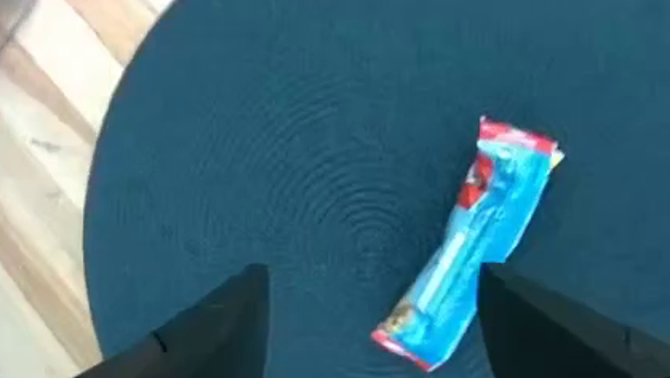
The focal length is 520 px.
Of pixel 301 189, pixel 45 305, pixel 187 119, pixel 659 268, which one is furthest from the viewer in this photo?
pixel 45 305

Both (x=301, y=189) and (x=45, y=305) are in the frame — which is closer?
(x=301, y=189)

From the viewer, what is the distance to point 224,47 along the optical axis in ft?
1.015

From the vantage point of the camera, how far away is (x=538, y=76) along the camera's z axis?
254 millimetres

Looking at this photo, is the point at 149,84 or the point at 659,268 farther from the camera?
the point at 149,84

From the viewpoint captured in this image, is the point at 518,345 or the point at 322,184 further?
the point at 322,184

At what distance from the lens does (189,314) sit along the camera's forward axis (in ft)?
0.260

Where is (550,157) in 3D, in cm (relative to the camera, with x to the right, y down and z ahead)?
(9.9, -1.4, 24.0)

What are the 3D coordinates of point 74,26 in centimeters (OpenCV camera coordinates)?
(-17.4, -10.8, 34.9)

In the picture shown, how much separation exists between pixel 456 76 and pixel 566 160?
68 millimetres

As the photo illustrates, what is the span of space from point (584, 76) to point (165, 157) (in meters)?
0.237

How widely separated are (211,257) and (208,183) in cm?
4.4

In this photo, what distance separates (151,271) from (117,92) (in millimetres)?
116

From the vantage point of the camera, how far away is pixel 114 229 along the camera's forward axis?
332 mm

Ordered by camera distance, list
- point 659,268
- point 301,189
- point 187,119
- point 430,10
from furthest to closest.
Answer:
1. point 187,119
2. point 301,189
3. point 430,10
4. point 659,268

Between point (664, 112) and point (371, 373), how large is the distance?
0.192 meters

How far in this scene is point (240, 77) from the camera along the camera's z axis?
1.003 feet

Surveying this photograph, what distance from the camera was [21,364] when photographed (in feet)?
1.181

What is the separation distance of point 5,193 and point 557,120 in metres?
0.361

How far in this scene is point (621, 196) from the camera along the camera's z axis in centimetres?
24.2

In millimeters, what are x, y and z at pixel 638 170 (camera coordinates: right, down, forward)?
(140, -8, 239)

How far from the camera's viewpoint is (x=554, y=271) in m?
0.250

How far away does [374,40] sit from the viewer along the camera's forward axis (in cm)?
28.0
